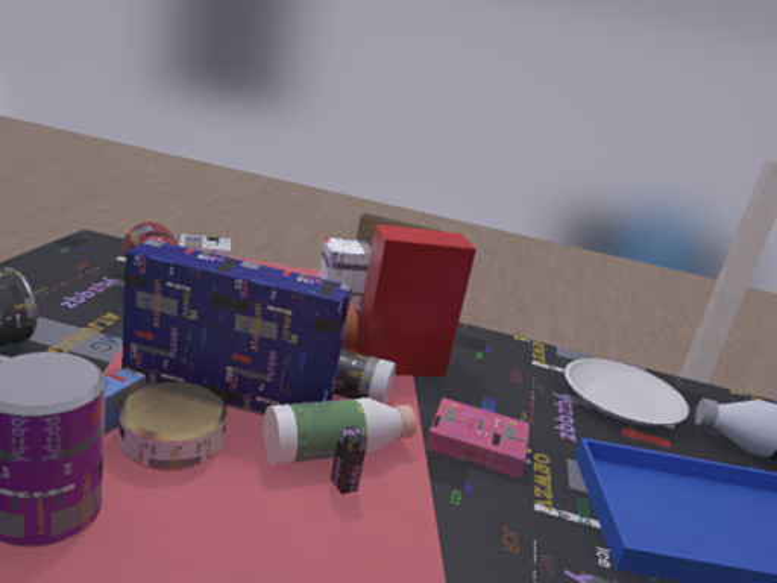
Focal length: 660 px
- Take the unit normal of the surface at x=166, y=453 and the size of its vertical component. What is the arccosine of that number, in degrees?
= 90
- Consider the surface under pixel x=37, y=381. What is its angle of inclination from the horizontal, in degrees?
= 0
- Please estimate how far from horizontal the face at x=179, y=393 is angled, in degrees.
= 0
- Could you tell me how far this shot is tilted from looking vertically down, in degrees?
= 68
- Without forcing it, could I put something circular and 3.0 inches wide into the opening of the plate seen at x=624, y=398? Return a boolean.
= True
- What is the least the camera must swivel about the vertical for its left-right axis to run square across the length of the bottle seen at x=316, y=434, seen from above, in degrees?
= 62
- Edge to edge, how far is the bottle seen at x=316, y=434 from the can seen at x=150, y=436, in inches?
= 1.3
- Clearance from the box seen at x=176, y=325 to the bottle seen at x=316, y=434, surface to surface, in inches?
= 0.3
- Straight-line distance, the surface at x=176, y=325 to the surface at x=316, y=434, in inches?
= 6.6
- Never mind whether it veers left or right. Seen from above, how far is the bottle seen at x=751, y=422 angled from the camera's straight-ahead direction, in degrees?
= 80
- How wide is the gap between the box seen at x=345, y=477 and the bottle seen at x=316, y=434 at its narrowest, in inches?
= 0.4
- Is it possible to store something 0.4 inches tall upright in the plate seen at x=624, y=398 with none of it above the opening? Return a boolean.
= True
